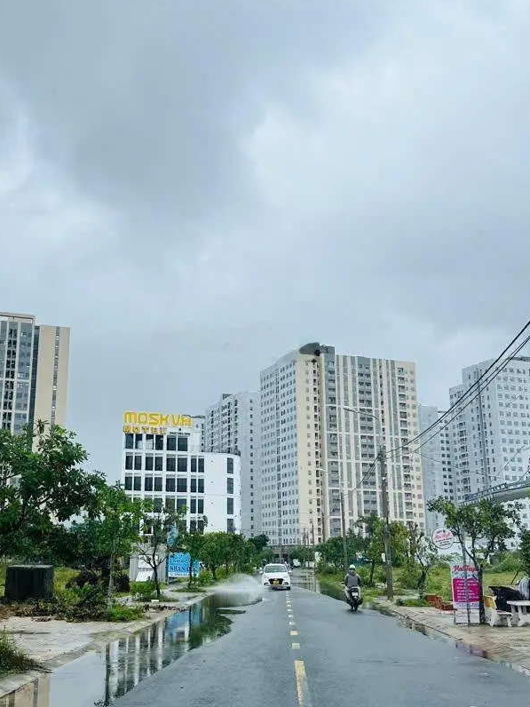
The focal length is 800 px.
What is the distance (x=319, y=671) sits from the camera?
13.7m

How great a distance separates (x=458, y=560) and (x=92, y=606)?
32.4 metres

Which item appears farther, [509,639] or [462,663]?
[509,639]

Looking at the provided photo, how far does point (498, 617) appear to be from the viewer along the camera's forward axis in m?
23.8

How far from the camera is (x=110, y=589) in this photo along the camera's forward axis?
26.2 metres

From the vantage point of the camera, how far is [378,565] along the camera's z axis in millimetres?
65389

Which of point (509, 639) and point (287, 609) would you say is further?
point (287, 609)

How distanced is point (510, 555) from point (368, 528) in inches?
596

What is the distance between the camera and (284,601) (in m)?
38.3

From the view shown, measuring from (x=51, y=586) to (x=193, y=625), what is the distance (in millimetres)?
8595

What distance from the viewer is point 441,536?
27.5m

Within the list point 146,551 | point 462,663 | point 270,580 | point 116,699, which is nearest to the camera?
point 116,699

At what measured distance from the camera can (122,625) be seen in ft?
76.6

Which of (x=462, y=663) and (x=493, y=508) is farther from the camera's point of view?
(x=493, y=508)

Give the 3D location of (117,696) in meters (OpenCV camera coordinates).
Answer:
(-2.10, 4.91, 11.26)

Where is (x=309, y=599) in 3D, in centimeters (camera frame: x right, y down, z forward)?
(227, 1279, 4170)

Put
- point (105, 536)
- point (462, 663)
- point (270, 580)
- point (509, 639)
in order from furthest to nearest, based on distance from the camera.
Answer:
point (270, 580) → point (105, 536) → point (509, 639) → point (462, 663)

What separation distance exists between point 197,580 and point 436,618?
35.7 m

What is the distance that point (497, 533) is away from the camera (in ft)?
89.0

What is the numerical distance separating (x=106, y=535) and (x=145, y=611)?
4209mm

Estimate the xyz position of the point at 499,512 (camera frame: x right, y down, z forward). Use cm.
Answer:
(823, 563, 2882)

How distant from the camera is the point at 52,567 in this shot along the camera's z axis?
30.6 metres

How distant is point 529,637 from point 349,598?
40.0ft
